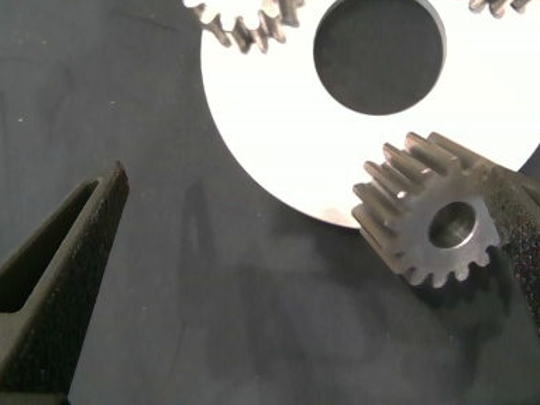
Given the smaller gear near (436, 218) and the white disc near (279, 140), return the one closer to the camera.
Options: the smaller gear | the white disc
the smaller gear
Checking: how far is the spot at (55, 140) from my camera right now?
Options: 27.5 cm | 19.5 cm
19.5 cm
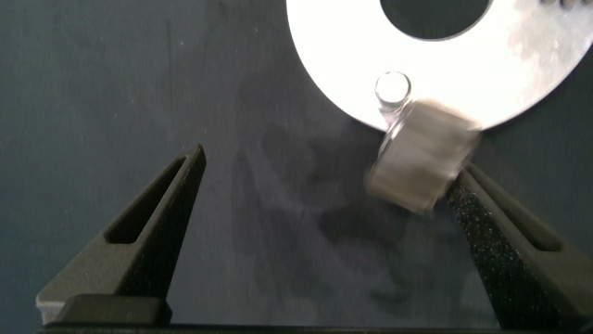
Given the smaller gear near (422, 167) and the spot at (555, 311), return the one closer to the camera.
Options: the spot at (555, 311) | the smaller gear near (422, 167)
the spot at (555, 311)
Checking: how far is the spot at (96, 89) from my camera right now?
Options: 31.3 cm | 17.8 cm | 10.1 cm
17.8 cm
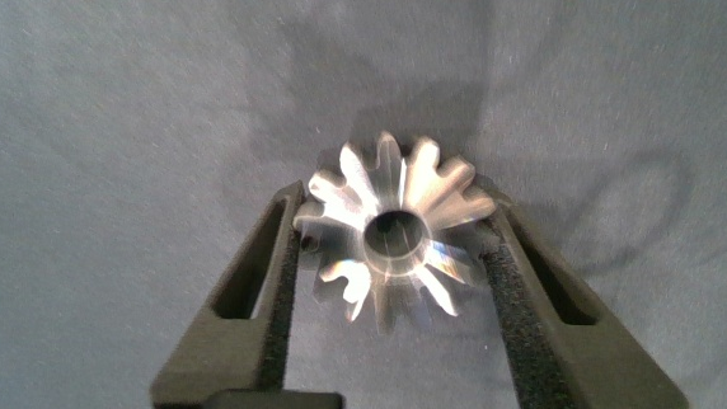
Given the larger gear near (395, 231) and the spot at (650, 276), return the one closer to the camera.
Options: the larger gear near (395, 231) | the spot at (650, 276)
the larger gear near (395, 231)
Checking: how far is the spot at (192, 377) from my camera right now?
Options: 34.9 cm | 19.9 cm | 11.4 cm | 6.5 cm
6.5 cm
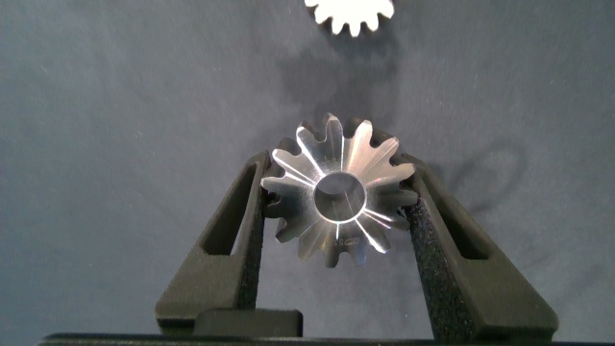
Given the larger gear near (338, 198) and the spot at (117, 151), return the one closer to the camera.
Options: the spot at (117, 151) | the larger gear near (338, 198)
the larger gear near (338, 198)
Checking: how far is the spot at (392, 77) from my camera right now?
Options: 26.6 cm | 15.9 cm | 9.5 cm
15.9 cm
